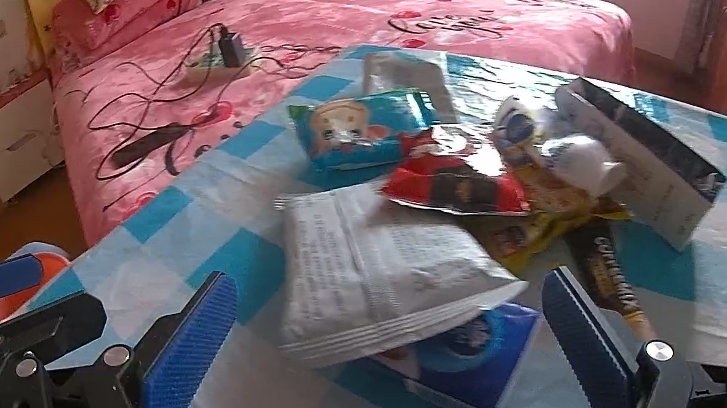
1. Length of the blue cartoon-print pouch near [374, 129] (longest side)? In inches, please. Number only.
4.2
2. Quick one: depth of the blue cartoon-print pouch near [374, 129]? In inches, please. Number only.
10.8
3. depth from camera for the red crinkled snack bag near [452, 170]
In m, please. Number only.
0.198
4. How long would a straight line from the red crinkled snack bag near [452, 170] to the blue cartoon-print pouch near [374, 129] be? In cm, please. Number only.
9.4
